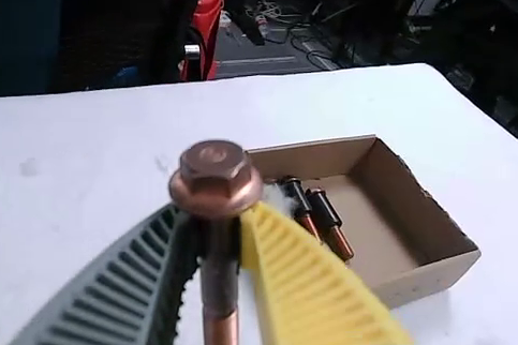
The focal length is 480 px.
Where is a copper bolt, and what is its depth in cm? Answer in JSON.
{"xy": [217, 184], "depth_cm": 10.8}
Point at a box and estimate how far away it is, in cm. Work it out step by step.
Position in the image: (412, 252)
Edges: (309, 144), (446, 287)
Size in pixels = sqrt((446 - 309)^2 + (287 - 144)^2) = 198 px
Actual size: about 16.3 cm
Distance = focal length * actual size / size in pixels = 480 * 16.3 / 198 = 39.5 cm
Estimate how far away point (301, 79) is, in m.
0.659
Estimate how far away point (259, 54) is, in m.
2.067
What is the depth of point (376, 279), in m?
0.404
